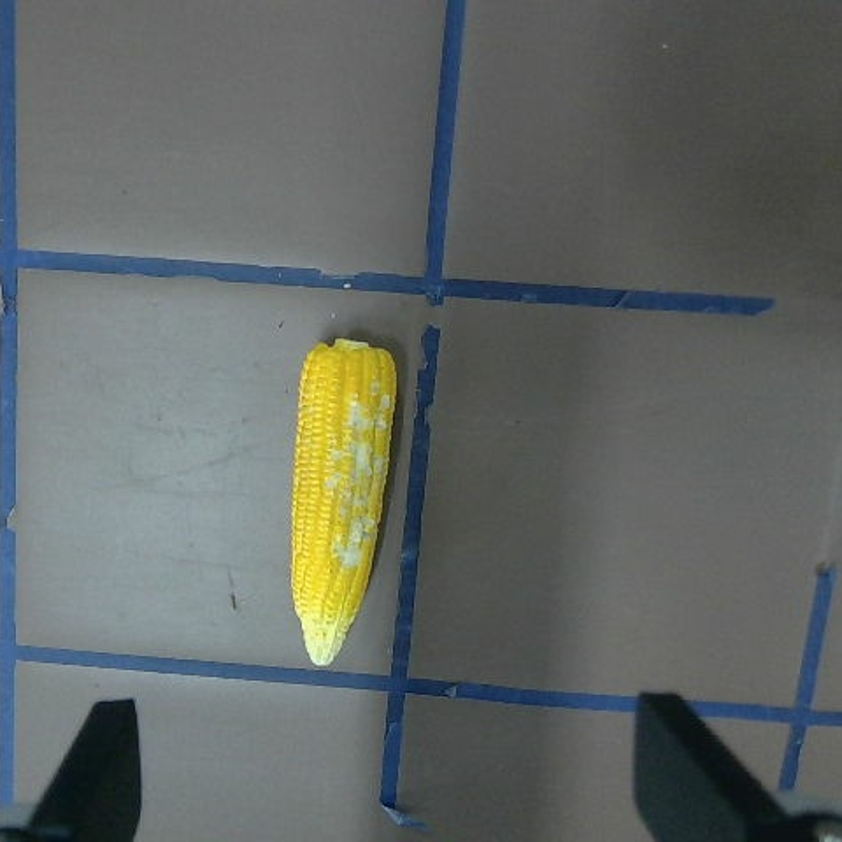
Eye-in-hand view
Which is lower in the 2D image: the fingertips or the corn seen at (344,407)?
the fingertips
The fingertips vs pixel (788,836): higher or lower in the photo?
higher
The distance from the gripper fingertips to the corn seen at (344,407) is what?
~26.8cm
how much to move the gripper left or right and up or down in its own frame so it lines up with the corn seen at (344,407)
0.2cm to the right and 3.8cm up
